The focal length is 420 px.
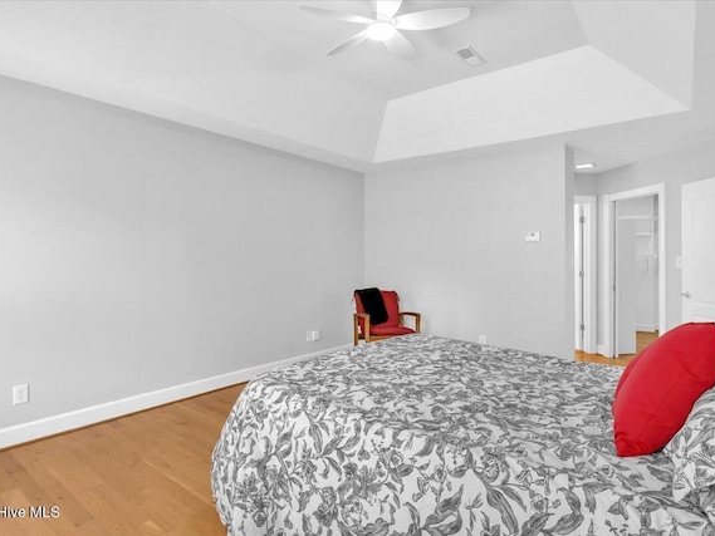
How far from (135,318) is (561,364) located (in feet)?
10.8

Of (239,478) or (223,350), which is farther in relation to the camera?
(223,350)

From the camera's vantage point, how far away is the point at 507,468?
132 cm

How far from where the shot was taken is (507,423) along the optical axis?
161cm

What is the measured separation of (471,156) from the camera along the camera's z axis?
4700 mm

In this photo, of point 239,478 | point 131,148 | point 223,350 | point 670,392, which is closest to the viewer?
point 670,392

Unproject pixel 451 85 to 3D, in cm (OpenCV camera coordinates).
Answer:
(90, -176, 403)

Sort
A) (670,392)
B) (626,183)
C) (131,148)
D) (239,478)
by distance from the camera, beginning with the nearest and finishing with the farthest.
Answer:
(670,392), (239,478), (131,148), (626,183)

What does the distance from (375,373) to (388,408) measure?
0.50 metres

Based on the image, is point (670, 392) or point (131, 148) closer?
point (670, 392)

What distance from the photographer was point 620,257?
538 cm

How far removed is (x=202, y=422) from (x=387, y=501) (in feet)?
7.60

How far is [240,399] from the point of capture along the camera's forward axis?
6.89 ft

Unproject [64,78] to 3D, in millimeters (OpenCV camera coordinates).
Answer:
(-1959, -1268, 2726)

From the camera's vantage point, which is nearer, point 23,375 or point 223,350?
point 23,375

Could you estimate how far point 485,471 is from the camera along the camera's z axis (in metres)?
1.34

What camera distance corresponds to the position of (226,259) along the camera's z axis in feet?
13.8

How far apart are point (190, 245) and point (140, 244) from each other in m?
0.47

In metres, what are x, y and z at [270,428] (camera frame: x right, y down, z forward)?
(-0.39, 0.72, 1.85)

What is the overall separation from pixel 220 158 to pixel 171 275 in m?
1.27

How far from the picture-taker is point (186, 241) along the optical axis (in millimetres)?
3872

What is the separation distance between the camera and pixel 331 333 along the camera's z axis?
540 centimetres

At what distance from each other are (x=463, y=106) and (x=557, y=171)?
1166 millimetres
